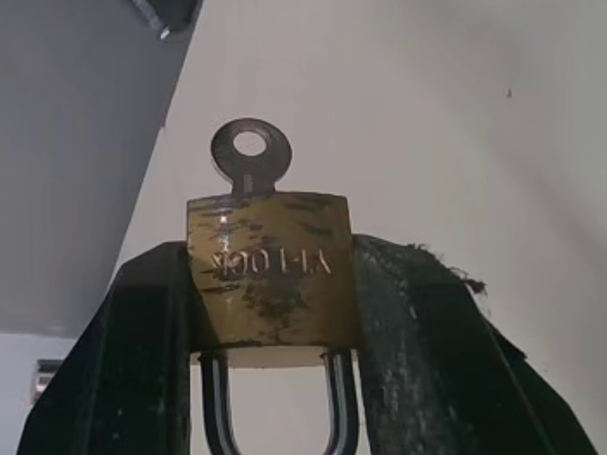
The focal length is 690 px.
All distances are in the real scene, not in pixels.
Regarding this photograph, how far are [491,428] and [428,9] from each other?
0.738 ft

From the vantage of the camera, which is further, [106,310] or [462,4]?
[462,4]

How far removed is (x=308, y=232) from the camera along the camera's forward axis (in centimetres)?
9.6

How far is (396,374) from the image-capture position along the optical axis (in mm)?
79

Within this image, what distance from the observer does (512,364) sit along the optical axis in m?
0.07

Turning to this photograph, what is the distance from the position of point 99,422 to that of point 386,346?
0.113ft

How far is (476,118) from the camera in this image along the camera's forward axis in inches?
9.10

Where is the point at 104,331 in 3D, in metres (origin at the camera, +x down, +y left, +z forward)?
(0.011, 0.022, 0.074)

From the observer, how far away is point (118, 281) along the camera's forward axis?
0.08m

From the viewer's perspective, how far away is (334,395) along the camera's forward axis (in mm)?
98

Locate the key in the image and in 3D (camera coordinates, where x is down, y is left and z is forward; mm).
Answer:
(246, 153), at (-12, 10, 113)

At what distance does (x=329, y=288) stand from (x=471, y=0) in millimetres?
180

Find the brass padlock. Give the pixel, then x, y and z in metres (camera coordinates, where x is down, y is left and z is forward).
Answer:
[272,269], at (0.005, 0.005, 0.092)

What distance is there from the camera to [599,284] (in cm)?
17.9

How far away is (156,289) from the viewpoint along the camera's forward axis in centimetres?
8.0

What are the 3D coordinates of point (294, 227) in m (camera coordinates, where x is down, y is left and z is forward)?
(0.000, 0.002, 0.096)

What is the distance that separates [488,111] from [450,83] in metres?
0.03

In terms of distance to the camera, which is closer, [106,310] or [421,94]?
[106,310]

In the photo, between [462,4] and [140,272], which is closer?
[140,272]
